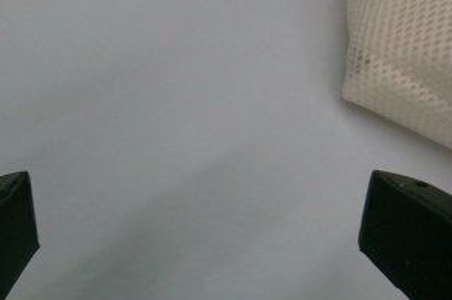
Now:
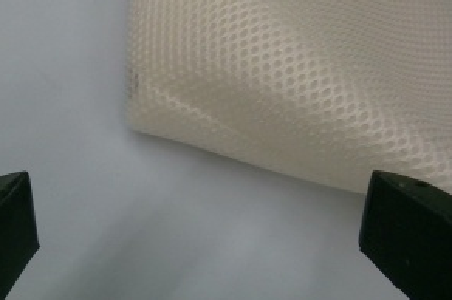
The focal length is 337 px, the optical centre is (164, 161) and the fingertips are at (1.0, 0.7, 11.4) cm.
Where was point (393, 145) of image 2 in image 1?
out of view
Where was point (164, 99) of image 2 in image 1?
[395, 78]
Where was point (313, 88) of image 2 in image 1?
out of view
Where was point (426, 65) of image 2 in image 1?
out of view
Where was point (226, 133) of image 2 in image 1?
[448, 115]
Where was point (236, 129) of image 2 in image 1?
out of view
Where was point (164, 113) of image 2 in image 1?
[392, 90]
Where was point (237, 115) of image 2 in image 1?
out of view
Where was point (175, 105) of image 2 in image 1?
[404, 84]
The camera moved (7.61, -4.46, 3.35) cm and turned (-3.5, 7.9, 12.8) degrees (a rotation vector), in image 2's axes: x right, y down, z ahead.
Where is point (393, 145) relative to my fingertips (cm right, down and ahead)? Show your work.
Match in image 1: out of view, so can't triangulate
Estimated depth ≈ 12.5 cm
Right of the camera = (x − centre x) × depth ÷ focal length = (393 − 164) × 12.5 ÷ 337 = 8.5 cm
Down from the camera = (y − centre y) × depth ÷ focal length = (145 − 161) × 12.5 ÷ 337 = -0.6 cm
Offset = (right, down, depth) − fingertips = (8.5, -0.6, 12.5) − (1.0, 0.7, 11.4) = (7.5, -1.3, 1.1) cm
If I closed now, would that point be between the fingertips? no
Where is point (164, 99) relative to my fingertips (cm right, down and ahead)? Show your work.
Match in image 1: (395, 78)
Lens distortion: small
With the camera's turn undone = (395, 78) rotated by (3.5, -7.9, -12.8) degrees = (312, 21)
Parallax in x = 312 − 164 = 148 px
Pixels from centre = 312 − 164 = 148 px
Depth = (focal length × move right − pixels from centre × move ahead) ÷ parallax = (337 × 7.61 − 148 × 3.35) ÷ 148 = (2564.57 − 495.8) ÷ 148 = 2068.77 ÷ 148 = 14.0 cm
Right of the camera = (x − centre x) × depth ÷ focal length = (164 − 164) × 14.0 ÷ 337 = 0.0 cm
Down from the camera = (y − centre y) × depth ÷ focal length = (99 − 161) × 14.0 ÷ 337 = -2.6 cm
Offset = (right, down, depth) − fingertips = (0.0, -2.6, 14.0) − (1.0, 0.7, 11.4) = (-1.0, -3.3, 2.6) cm
If I closed now, would that point be between the fingertips? no
